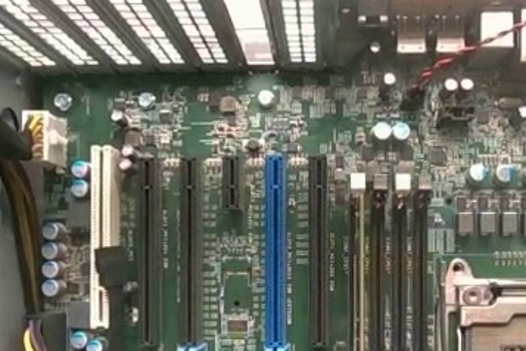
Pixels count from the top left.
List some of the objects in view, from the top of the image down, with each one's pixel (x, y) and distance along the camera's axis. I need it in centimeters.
blue capacitor: [81, 170], 27.8 cm
blue capacitor: [503, 174], 27.4 cm
black expansion slot: [233, 179], 27.8 cm
black memory slot: [190, 199], 27.8 cm
white expansion slot: [105, 226], 27.2 cm
black memory slot: [149, 252], 28.0 cm
blue capacitor: [78, 339], 27.9 cm

